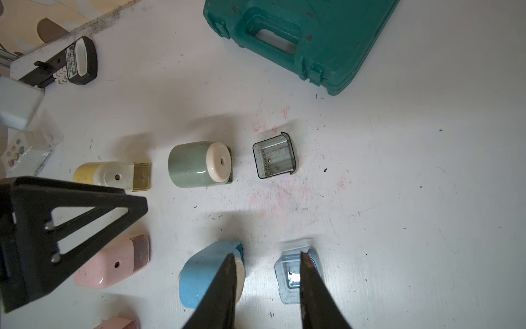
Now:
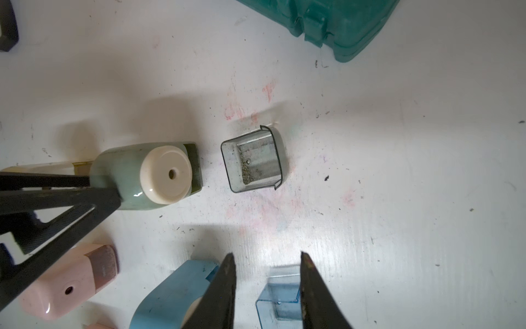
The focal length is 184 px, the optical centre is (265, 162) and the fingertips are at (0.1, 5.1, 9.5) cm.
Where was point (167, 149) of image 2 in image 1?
[220, 144]
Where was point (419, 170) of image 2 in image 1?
[385, 162]
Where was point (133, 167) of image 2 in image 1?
[200, 153]
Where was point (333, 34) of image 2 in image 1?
[326, 79]
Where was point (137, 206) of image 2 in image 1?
[197, 182]
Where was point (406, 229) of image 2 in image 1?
[381, 204]
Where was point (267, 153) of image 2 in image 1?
[283, 153]
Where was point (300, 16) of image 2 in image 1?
[307, 69]
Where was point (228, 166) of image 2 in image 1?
[256, 161]
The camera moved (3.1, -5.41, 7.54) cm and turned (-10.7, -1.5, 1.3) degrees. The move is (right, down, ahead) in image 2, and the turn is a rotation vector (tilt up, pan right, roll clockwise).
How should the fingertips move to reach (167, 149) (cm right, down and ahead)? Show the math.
Same point in image 1: (220, 144)
Lens distortion: small
With the camera's turn undone = (220, 144) rotated by (10.7, 1.5, -1.3) degrees = (223, 109)
Shift in x = 223 − 167 = 56 px
Pixels from centre = 223 − 265 = -42 px
Depth = (focal length × move right − pixels from centre × move ahead) / shift = (184 × 3.1 − (-42) × 7.54) / 56 = (570.4 − (-316.68)) / 56 = 887.08 / 56 = 15.8 cm
Right of the camera = (x − centre x) × depth / focal length = (167 − 265) × 15.8 / 184 = -8.4 cm
Down from the camera = (y − centre y) × depth / focal length = (149 − 162) × 15.8 / 184 = -1.1 cm
Offset = (right, down, depth) − fingertips = (-8.4, -1.1, 15.8) − (0.1, 5.1, 9.5) = (-8.5, -6.2, 6.3) cm
Between the fingers? no
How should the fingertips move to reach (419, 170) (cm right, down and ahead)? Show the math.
Same point in image 1: (385, 162)
Lens distortion: small
With the camera's turn undone = (385, 162) rotated by (10.7, 1.5, -1.3) degrees = (394, 124)
Shift in y = 124 − 170 = -46 px
Pixels from centre = 124 − 162 = -38 px
Depth = (focal length × move down − pixels from centre × move ahead) / shift = (184 × (-5.41) − (-38) × 7.54) / (-46) = (-995.44 − (-286.52)) / (-46) = -708.92 / (-46) = 15.4 cm
Right of the camera = (x − centre x) × depth / focal length = (419 − 265) × 15.4 / 184 = 12.9 cm
Down from the camera = (y − centre y) × depth / focal length = (170 − 162) × 15.4 / 184 = 0.7 cm
Offset = (right, down, depth) − fingertips = (12.9, 0.7, 15.4) − (0.1, 5.1, 9.5) = (12.8, -4.4, 5.9) cm
Between the fingers? no
